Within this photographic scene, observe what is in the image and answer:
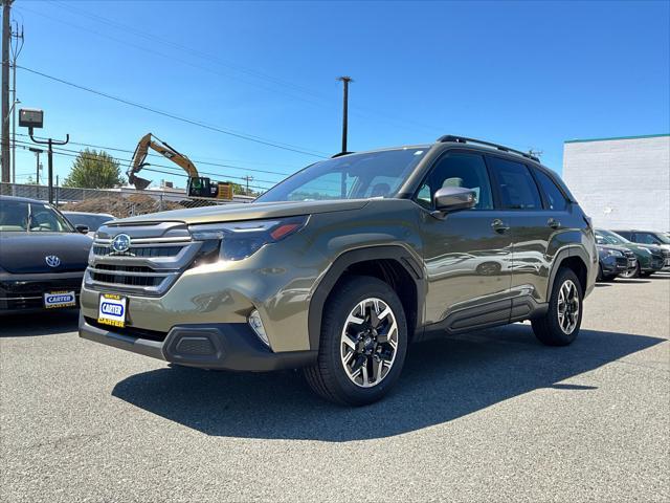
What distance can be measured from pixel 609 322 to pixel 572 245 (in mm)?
2719

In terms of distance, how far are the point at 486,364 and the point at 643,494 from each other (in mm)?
2390

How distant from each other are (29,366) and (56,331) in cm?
163

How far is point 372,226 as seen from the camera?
359cm

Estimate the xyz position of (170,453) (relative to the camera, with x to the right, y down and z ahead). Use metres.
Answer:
(-0.85, 1.04, 2.80)

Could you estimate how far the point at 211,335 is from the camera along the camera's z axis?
9.89 ft

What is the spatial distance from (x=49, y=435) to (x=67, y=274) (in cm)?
341

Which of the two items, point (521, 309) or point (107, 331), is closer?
point (107, 331)

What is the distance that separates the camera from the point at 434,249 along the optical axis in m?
3.97

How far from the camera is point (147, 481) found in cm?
249

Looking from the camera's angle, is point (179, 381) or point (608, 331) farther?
point (608, 331)

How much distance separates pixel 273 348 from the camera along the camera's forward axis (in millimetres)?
3074

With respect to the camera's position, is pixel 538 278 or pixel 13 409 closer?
pixel 13 409

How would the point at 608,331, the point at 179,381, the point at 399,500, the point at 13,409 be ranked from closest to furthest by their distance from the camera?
1. the point at 399,500
2. the point at 13,409
3. the point at 179,381
4. the point at 608,331

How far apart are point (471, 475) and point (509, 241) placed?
255cm

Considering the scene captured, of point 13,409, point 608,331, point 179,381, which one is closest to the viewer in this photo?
point 13,409

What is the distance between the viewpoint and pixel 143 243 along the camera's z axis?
11.1ft

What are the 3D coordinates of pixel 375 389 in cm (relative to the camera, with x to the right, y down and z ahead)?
(26, 90, 357)

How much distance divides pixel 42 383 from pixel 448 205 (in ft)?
10.6

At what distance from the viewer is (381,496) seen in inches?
94.2

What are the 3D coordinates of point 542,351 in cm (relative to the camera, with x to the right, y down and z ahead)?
(210, 101, 550)

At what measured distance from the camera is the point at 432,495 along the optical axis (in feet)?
7.95

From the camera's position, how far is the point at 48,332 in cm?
594
